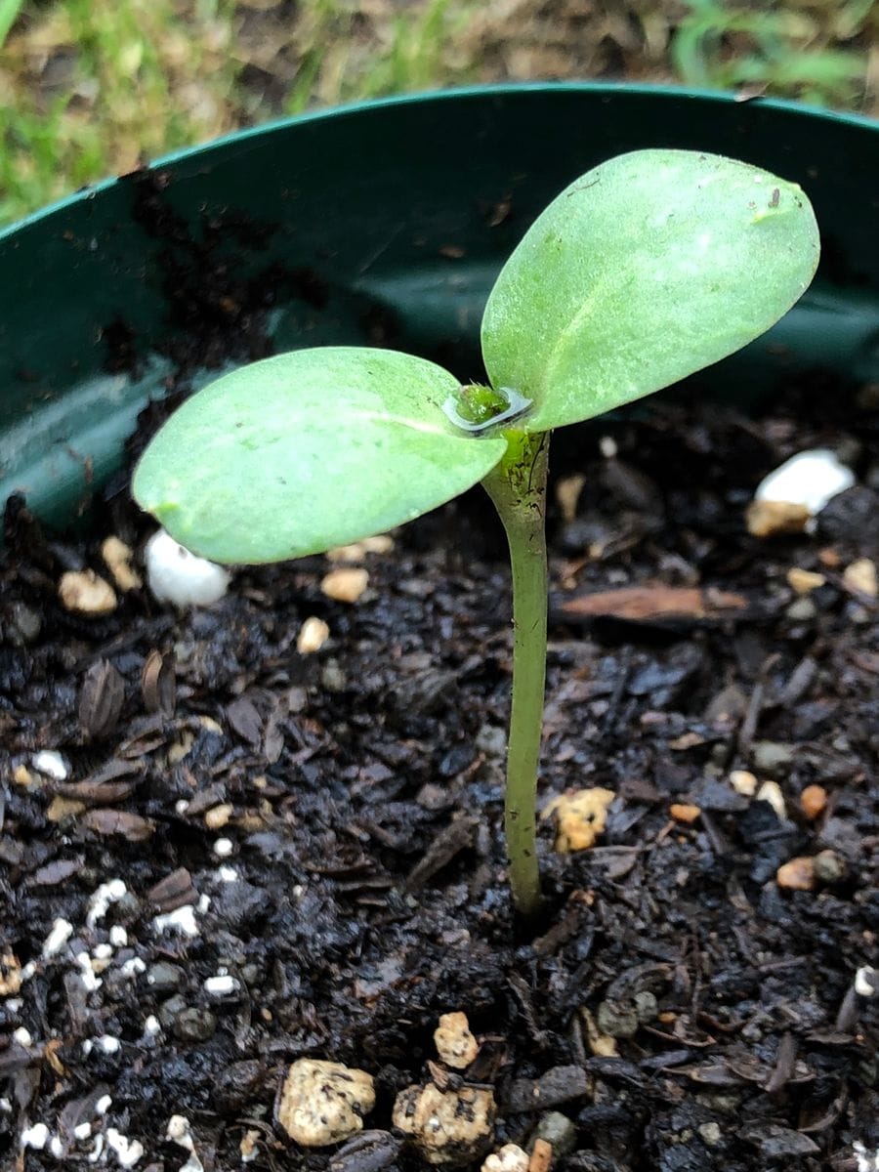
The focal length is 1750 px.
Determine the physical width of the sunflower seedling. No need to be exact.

around 5 cm

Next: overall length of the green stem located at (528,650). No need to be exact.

around 4 cm

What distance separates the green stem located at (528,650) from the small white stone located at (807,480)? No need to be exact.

around 7 cm

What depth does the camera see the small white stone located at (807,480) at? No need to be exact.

around 20 cm

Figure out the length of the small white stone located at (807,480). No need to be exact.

around 1 cm

